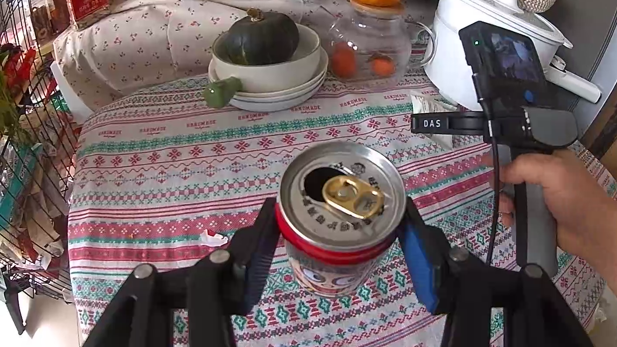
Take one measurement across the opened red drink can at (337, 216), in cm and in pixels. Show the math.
Physical span ≈ 4.9 cm
Opposite edges: (282, 173), (384, 252)
Span in pixels = sqrt((384 - 282)^2 + (252 - 173)^2) = 129 px
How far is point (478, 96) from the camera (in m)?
0.180
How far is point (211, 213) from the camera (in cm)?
23.2
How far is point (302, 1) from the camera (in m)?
0.440
